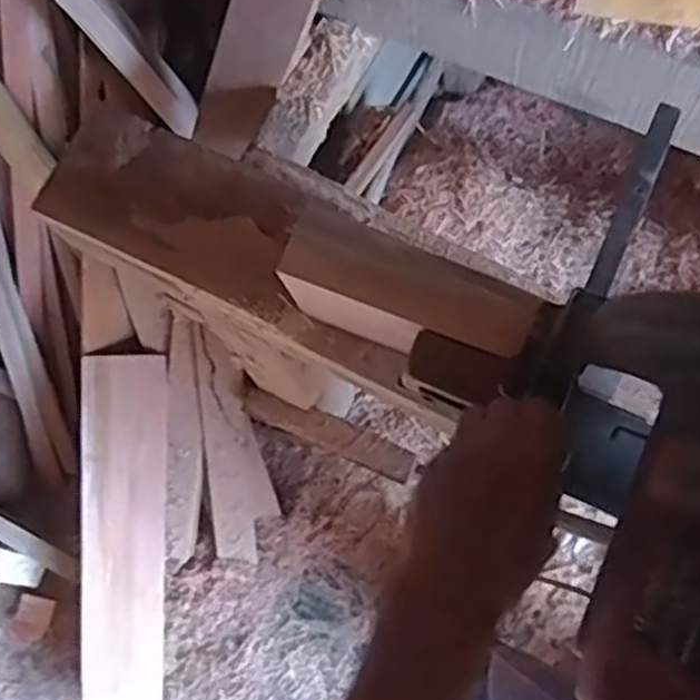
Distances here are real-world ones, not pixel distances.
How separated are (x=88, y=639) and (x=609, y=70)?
1.00 metres

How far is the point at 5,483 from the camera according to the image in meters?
1.30

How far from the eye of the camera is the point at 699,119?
0.73 m

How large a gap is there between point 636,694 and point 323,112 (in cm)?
63.5

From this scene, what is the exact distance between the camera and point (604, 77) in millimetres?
737

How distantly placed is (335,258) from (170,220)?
19.5 cm

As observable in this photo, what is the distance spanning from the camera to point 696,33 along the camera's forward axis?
67.0 centimetres

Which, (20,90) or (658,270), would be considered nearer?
(20,90)

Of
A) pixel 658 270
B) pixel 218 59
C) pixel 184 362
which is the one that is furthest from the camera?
pixel 658 270

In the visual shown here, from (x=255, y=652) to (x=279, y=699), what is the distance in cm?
7.8

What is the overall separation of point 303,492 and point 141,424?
28.9 centimetres

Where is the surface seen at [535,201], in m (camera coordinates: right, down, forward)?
(0.300, -0.238, 1.270)

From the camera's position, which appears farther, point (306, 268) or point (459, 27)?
point (459, 27)

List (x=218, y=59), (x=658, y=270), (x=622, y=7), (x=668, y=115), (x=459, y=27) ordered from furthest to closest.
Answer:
(x=658, y=270), (x=218, y=59), (x=459, y=27), (x=622, y=7), (x=668, y=115)

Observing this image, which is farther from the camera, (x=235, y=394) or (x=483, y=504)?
(x=235, y=394)

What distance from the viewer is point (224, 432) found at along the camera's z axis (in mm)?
1133

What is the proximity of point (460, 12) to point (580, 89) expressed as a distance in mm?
138

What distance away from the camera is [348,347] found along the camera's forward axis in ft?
2.17

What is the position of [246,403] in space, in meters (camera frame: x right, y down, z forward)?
(-0.137, 0.072, 1.079)

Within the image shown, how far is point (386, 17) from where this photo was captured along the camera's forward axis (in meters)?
0.80

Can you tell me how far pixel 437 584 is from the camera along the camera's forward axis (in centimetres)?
40.0

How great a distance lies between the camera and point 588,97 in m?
0.77

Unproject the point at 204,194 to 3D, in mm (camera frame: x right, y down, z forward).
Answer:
(-122, -131, 684)
